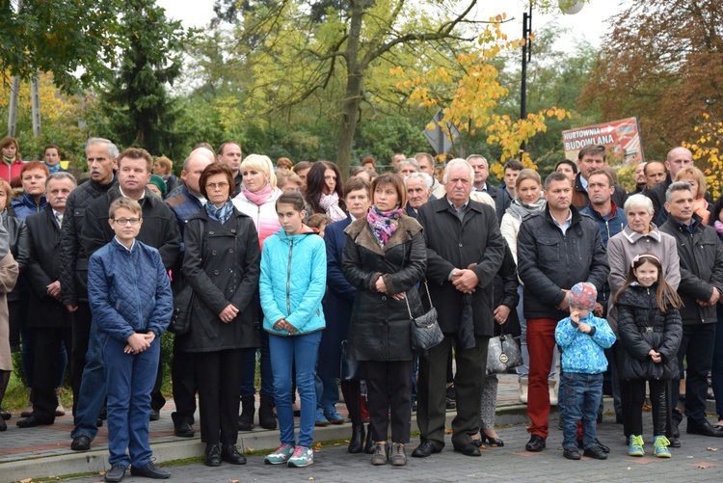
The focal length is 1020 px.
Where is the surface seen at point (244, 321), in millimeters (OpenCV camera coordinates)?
(-909, 621, 7875)

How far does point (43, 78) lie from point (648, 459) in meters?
46.1

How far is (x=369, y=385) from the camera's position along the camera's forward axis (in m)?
8.10

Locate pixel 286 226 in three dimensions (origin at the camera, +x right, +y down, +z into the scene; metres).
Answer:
(-0.59, -0.12, 8.02)

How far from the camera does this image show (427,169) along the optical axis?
12.0 m

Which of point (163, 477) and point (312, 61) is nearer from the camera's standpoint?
point (163, 477)

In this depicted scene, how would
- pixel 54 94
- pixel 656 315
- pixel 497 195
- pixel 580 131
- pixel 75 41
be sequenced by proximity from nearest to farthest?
pixel 656 315 → pixel 497 195 → pixel 75 41 → pixel 580 131 → pixel 54 94

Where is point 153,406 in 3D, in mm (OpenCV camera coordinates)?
(-1885, 1496, 9211)

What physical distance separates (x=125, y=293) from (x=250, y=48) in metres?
19.9

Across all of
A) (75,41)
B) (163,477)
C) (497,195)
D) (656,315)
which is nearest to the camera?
(163,477)

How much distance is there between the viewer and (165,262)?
8.00 m

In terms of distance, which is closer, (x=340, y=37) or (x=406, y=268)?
(x=406, y=268)

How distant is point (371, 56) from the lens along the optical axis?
81.3 feet

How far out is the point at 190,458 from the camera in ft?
26.0

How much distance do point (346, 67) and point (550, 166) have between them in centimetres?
3143

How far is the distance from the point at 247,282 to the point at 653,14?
3405 centimetres

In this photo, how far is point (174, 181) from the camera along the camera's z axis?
13109mm

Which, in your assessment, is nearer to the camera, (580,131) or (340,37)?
(580,131)

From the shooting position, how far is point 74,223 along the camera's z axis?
8.12 metres

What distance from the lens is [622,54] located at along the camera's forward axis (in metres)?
39.6

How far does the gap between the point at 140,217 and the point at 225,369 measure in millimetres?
1392

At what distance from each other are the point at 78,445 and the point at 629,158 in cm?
1315

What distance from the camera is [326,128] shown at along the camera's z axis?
53.3 m
